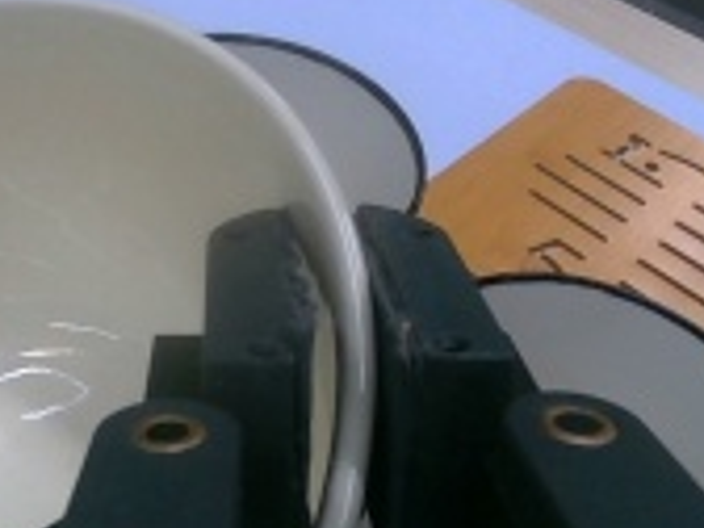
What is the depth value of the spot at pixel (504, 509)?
7.4 cm
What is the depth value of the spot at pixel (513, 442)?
7.0 cm
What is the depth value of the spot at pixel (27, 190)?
13.3 cm
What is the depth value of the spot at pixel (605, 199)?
36.6 cm
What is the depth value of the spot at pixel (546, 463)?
6.7 cm
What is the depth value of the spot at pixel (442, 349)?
7.6 cm
